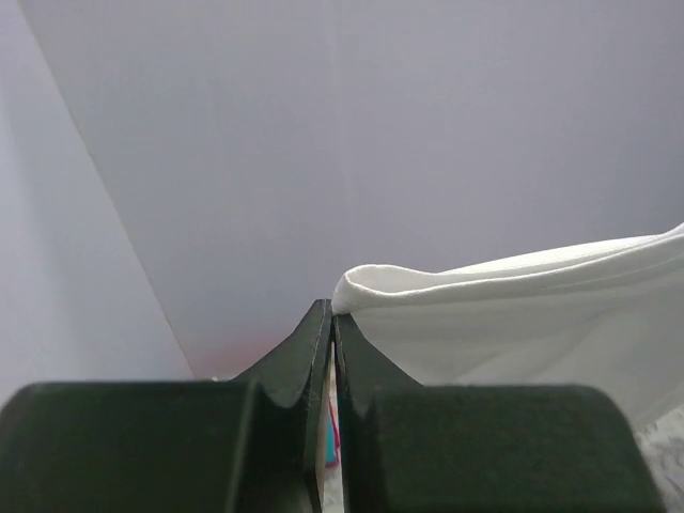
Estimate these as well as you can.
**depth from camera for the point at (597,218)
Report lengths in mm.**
792 millimetres

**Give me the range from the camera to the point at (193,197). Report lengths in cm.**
68.4 centimetres

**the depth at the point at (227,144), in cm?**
64.8 centimetres

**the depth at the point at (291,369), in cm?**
8.6 centimetres

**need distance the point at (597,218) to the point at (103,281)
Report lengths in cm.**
86.2 centimetres

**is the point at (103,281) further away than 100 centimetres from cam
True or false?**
false

